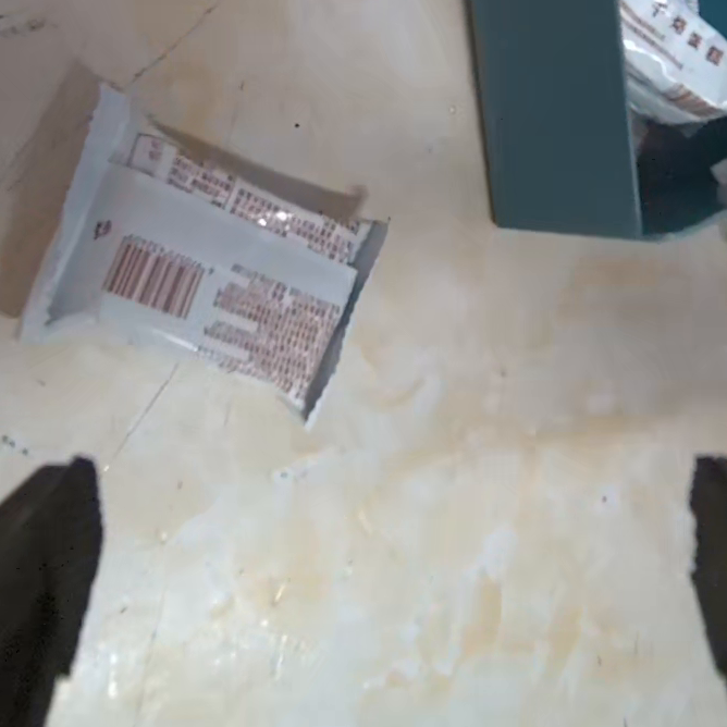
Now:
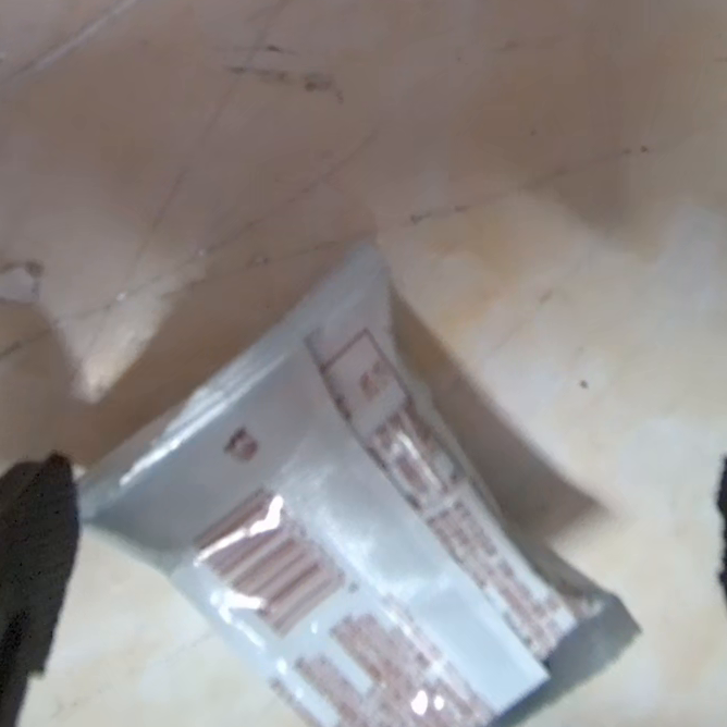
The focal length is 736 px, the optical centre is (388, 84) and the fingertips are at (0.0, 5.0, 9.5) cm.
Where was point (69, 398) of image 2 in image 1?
out of view
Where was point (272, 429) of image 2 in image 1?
[113, 210]
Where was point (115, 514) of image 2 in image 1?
[50, 313]
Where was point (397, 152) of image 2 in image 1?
[105, 42]
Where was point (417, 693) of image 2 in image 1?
[286, 318]
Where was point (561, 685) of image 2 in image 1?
[365, 272]
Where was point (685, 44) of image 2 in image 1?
out of view
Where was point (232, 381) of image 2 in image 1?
[80, 210]
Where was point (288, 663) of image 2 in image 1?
[199, 334]
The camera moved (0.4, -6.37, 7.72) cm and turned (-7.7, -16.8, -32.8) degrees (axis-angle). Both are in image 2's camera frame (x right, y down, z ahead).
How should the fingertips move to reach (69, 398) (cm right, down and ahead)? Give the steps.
Match in image 1: out of view, so can't triangulate
Depth by eye ~ 10.3 cm
Right of the camera ~ -4.5 cm
Down from the camera ~ 4.1 cm
From the fingertips = (right, down, depth) - fingertips = (-4.5, 4.1, 10.3) - (0.0, 5.0, 9.5) = (-4.5, -0.9, 0.8) cm
Would closing now pinch that exact spot? maybe
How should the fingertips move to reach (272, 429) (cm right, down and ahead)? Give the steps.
Match in image 1: (113, 210)
Lens distortion: small
Corrected for the turn = (113, 210) rotated by (7.7, 16.8, 32.8) degrees = (335, 10)
Parallax in y = 10 - 429 = -419 px
Pixels from centre = 10 - 84 = -74 px
Depth = (focal length * move down - pixels from centre * move ahead) / parallax = (736 * (-6.37) - (-74) * 7.72) / (-419) = (-4688.32 - (-571.28)) / (-419) = -4117.04 / (-419) = 9.8 cm
Right of the camera ~ -1.6 cm
Down from the camera ~ 4.3 cm
From the fingertips = (right, down, depth) - fingertips = (-1.6, 4.3, 9.8) - (0.0, 5.0, 9.5) = (-1.6, -0.7, 0.3) cm
Would closing now pinch that exact spot? maybe
